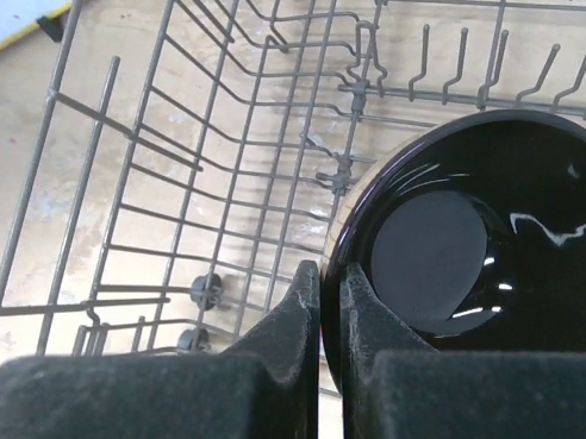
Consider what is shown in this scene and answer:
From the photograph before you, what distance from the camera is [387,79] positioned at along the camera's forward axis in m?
0.434

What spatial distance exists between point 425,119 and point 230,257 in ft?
0.759

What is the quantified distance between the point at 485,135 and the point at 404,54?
12.68 inches

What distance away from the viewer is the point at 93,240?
535 millimetres

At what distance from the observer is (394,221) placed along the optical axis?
17.2 centimetres

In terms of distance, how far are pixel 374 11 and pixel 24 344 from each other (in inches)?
20.40

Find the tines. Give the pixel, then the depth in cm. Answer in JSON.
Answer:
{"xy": [359, 99], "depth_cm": 42.9}

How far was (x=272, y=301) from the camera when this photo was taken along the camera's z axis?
1.475 ft

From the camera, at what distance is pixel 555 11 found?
15.17 inches

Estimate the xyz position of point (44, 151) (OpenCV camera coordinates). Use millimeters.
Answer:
(-294, -81, 581)

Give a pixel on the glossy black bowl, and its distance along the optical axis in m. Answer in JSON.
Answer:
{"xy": [496, 237], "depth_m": 0.175}

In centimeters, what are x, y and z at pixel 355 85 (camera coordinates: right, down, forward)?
(5.8, -12.4, 42.8)

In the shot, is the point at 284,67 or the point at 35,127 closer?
the point at 284,67

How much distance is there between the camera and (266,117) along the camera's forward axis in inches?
19.19

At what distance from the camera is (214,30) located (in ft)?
1.730

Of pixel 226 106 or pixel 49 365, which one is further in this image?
pixel 226 106

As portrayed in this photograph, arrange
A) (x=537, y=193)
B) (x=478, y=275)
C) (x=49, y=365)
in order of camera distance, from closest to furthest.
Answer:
1. (x=49, y=365)
2. (x=537, y=193)
3. (x=478, y=275)

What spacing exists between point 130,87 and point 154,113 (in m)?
0.049

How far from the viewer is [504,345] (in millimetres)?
173
